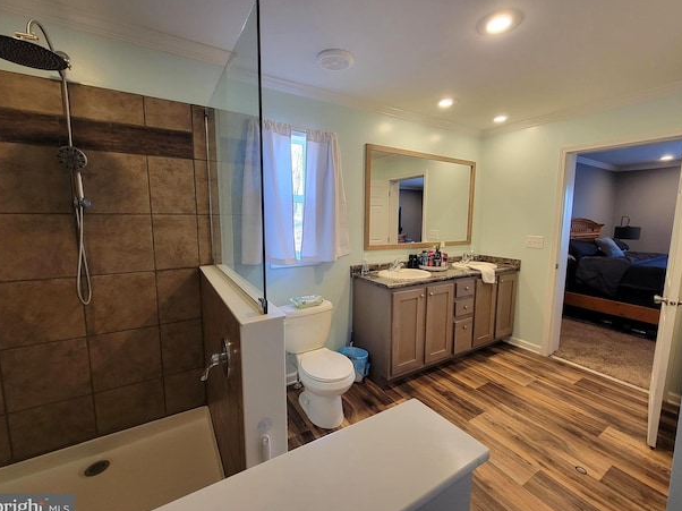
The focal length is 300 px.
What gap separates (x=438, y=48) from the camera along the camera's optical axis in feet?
5.66

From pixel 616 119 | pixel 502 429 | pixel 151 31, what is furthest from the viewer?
pixel 616 119

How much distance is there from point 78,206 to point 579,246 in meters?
5.53

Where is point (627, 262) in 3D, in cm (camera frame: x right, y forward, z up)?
(353, 362, -8)

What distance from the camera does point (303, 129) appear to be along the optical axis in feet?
7.57

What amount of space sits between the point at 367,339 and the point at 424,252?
1103mm

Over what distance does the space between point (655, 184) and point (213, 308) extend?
25.8 ft

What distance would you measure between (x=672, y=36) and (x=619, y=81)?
56cm

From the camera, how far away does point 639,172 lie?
5.71m

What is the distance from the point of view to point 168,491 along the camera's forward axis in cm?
156

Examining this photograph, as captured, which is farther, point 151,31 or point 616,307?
point 616,307

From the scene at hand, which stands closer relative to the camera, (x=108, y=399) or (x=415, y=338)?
(x=108, y=399)

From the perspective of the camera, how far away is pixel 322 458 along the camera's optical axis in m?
0.56

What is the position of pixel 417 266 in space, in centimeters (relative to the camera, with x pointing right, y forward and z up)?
(77, 298, -11)

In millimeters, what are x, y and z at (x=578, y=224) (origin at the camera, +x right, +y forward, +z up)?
(4242, 5244, 551)

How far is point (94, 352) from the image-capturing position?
5.74ft

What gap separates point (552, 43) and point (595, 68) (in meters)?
0.56

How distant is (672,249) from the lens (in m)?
1.80

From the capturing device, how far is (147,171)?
1.77 metres

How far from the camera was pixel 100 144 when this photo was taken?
1645 mm

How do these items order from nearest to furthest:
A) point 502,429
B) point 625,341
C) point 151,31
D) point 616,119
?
point 151,31 < point 502,429 < point 616,119 < point 625,341

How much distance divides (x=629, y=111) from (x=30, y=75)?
3903 millimetres

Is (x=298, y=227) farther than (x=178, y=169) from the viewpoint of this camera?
Yes
